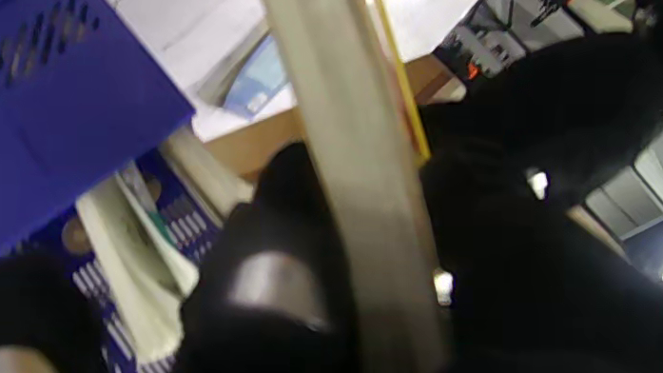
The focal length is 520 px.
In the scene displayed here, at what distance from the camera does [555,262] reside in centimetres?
8.9

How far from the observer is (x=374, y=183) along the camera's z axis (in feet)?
0.300

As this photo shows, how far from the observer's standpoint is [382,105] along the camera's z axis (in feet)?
0.298

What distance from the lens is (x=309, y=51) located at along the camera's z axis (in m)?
0.090

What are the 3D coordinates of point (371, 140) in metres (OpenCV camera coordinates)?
(0.006, -0.008, 0.091)

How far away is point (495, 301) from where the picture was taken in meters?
0.088

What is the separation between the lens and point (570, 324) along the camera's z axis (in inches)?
3.14

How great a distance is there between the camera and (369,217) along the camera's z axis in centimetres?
9.2

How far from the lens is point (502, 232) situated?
0.315 ft

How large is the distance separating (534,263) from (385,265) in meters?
0.023

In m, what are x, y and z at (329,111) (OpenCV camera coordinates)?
(-0.001, -0.012, 0.091)

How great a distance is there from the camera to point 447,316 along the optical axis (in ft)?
0.298

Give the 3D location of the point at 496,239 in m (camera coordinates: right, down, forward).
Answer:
(0.028, 0.009, 0.095)

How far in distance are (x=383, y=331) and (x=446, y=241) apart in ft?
0.065

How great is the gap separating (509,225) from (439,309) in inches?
0.78
